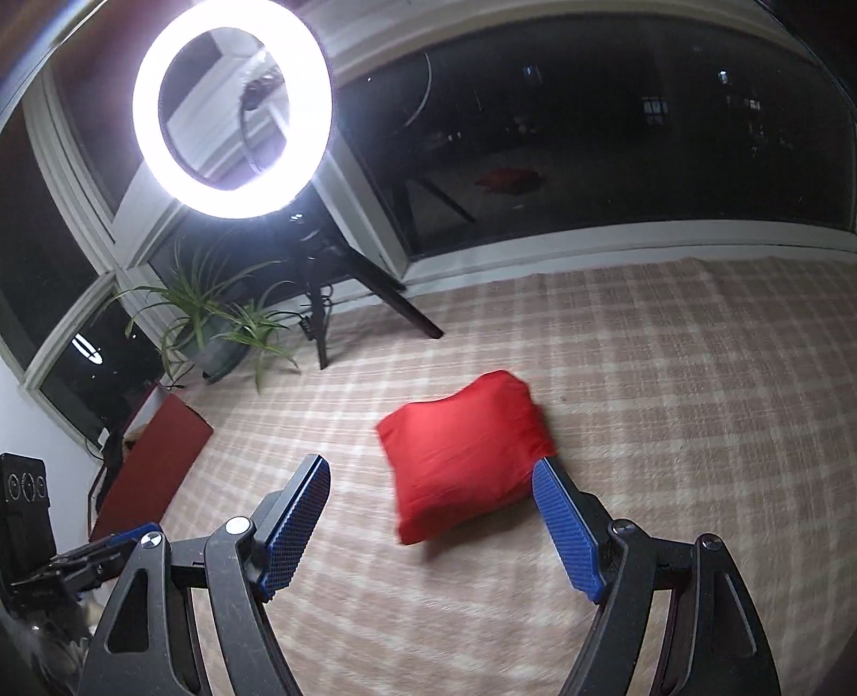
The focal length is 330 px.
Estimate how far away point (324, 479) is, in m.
0.105
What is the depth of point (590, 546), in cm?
6.6
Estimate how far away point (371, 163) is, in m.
0.377
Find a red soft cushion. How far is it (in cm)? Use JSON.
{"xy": [462, 455], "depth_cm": 21.5}
